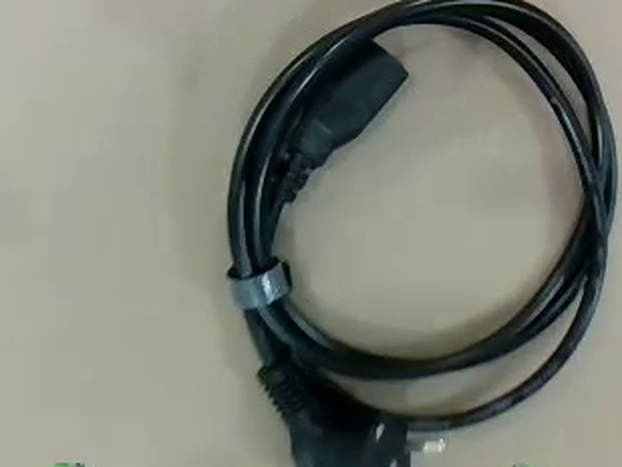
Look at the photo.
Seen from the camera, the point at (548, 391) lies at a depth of 287mm.
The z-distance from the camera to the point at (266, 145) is 234mm.
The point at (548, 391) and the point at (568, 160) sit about 95mm from each other.
